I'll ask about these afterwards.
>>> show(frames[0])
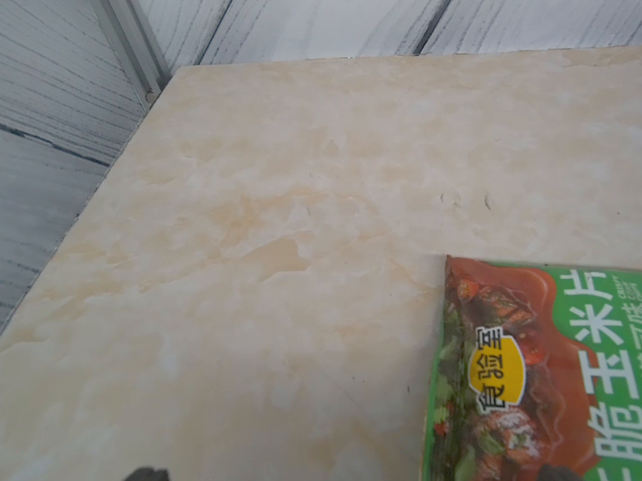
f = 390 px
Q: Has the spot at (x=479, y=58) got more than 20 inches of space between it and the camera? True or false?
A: false
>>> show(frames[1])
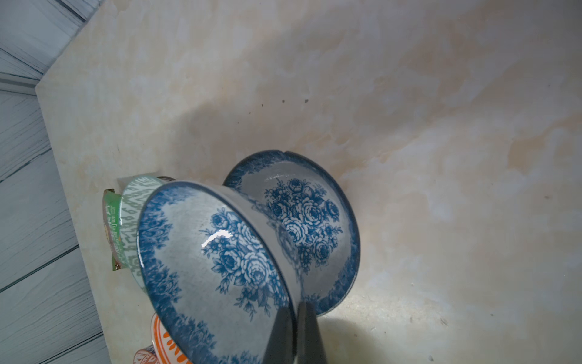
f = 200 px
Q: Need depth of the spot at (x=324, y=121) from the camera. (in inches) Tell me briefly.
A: Looks like 6.9 inches.
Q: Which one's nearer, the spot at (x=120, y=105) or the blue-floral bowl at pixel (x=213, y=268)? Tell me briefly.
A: The blue-floral bowl at pixel (x=213, y=268), it seems.
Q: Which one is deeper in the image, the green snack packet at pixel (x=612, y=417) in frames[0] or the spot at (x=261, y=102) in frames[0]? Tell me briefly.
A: The spot at (x=261, y=102) in frames[0], I'd say.
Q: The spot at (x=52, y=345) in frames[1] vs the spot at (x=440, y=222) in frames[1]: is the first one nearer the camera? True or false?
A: false
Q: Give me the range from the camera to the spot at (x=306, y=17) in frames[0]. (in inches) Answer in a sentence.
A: That's 13.6 inches.
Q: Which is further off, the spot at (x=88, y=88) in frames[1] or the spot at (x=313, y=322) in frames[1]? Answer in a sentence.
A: My answer is the spot at (x=88, y=88) in frames[1].
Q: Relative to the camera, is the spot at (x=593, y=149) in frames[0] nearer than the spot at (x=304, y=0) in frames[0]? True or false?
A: true
